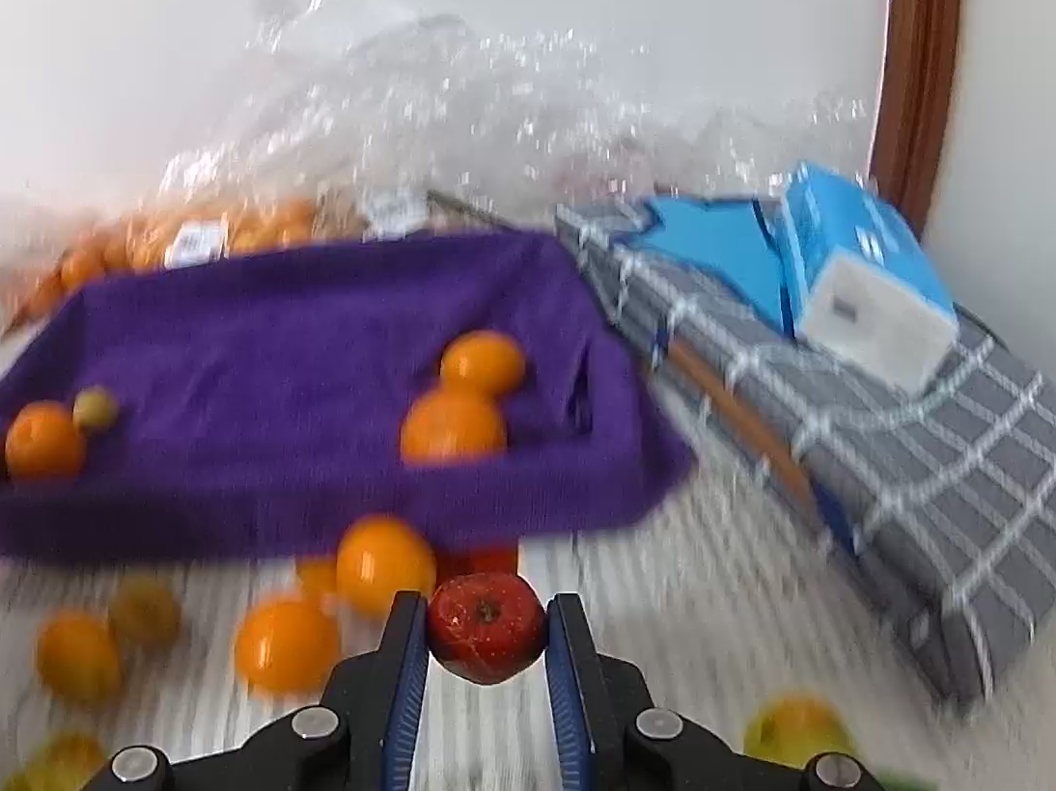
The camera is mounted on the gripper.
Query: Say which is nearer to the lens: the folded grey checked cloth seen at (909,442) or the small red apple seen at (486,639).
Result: small red apple
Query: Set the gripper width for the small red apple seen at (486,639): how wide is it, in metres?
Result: 0.022
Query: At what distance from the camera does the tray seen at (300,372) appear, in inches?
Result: 11.7
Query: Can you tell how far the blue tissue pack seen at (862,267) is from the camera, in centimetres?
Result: 23.3
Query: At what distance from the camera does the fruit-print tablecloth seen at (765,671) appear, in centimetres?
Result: 17.7
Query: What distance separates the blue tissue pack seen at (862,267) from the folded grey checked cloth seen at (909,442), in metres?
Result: 0.087
